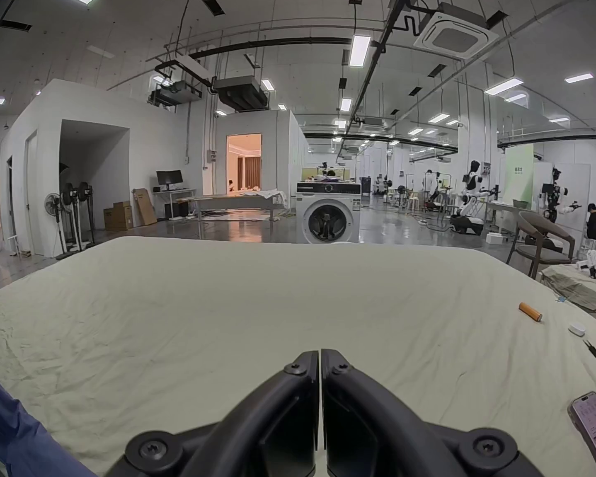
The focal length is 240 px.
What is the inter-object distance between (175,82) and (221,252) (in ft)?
20.671

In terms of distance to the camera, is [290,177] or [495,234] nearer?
[495,234]

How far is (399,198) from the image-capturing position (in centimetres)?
727.7

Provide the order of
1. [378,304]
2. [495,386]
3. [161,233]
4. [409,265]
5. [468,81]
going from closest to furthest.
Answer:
[495,386] < [378,304] < [409,265] < [161,233] < [468,81]

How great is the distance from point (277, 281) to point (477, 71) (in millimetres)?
8701

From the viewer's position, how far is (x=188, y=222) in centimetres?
542.0

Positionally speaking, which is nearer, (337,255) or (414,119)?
(337,255)

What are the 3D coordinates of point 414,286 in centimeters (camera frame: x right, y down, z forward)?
(31.6, 13.2, 58.0)

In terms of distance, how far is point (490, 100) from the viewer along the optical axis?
4.776 m

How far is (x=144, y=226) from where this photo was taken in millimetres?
4917

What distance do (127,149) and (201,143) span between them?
2280 millimetres

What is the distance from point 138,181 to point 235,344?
611.6 cm

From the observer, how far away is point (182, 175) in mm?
6420

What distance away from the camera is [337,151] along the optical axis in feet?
25.812

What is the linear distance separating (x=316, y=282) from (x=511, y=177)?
591.3 cm

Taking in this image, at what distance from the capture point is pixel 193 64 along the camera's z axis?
12.120 feet

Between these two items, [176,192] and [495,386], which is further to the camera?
[176,192]

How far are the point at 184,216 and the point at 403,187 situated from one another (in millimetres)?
6787

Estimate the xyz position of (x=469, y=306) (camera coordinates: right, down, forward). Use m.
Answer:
(0.414, 0.163, 0.452)

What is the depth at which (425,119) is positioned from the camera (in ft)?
23.793

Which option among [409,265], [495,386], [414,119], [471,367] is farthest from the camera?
[414,119]

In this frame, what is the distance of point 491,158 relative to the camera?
5195mm

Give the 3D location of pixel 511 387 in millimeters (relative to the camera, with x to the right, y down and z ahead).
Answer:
(318, 225, 203)
